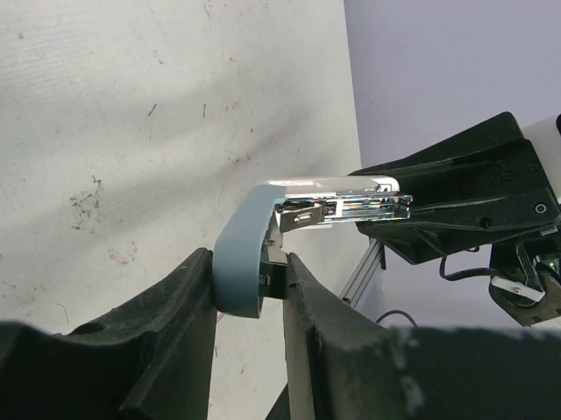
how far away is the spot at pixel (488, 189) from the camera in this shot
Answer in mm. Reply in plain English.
Close to 276 mm.
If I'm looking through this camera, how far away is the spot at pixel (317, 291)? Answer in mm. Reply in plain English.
Maybe 98 mm.
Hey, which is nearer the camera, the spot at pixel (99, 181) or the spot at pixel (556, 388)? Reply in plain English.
the spot at pixel (556, 388)
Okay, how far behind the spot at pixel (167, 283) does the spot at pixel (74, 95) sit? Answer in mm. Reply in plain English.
135 mm farther.
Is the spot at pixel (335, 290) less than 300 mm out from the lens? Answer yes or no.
No
